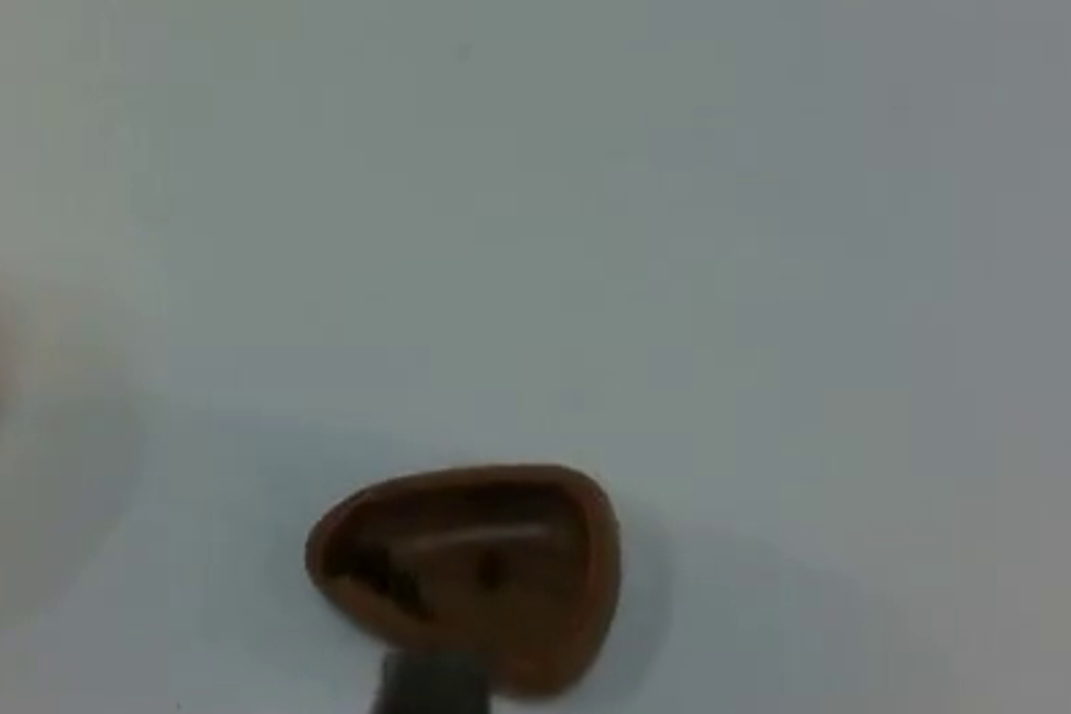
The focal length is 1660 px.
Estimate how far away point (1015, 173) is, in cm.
59.9
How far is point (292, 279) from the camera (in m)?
0.60
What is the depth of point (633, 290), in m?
0.58
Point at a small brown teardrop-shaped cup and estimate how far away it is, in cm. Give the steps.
Location: (491, 560)
Endpoints: (346, 501), (614, 611)
Size in the image = sqrt((614 - 346)^2 + (611 - 501)^2) = 290 px
Real size: about 8.8 cm
Depth = focal length * real size / size in the image = 1660 * 8.8 / 290 = 50.4 cm
